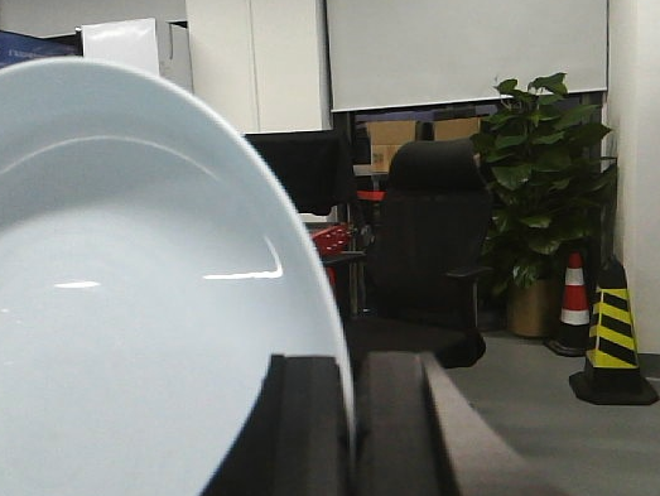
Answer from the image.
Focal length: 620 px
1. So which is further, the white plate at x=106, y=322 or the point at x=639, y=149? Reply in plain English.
It's the point at x=639, y=149.
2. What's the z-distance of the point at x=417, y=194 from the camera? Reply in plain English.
Approximately 7.6 feet.
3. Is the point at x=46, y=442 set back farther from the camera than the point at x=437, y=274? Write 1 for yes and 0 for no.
0
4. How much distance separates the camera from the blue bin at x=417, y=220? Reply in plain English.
This image doesn't seem to have a blue bin in it.
